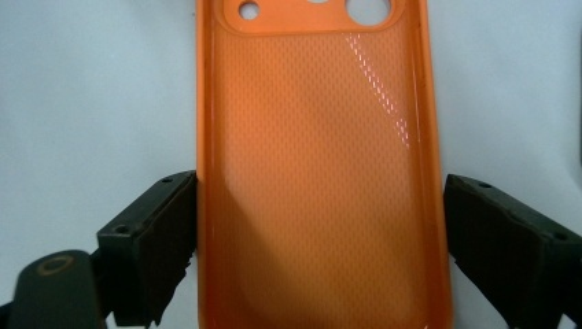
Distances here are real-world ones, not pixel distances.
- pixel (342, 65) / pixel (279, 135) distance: 3 centimeters
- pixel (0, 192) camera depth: 10 centimeters
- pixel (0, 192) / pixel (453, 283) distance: 15 centimeters
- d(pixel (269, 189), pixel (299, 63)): 4 centimeters
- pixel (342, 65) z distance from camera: 9 centimeters
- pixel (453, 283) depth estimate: 8 centimeters
